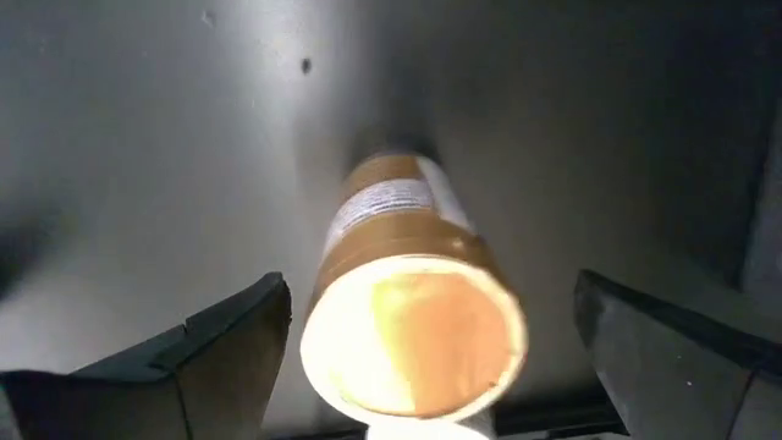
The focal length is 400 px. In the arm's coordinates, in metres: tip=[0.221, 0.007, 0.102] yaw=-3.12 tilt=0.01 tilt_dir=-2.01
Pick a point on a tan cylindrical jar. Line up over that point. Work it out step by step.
Tan cylindrical jar: at (409, 300)
Where the gripper would land: (431, 293)
Error right in the image ≈ -0.006 m
Error up in the image ≈ 0.002 m
Image right, in the arm's axes = (cos(yaw), sin(yaw)) = (cos(-3.12), sin(-3.12)) = (-1.000, -0.022)
Image up, in the arm's axes = (-sin(yaw), cos(yaw)) = (0.022, -1.000)
Move = error right * image right + error up * image up = -0.006 * (-1.000, -0.022) + 0.002 * (0.022, -1.000) = (0.006, -0.002) m
Goal = tip + move = (0.221, 0.007) + (0.006, -0.002) = (0.227, 0.005) m
Length of the move = sqrt(0.006^2 + (-0.002)^2) = 0.006 m
Lined up already (within 0.02 m)? 0.006 < 0.02, so yes
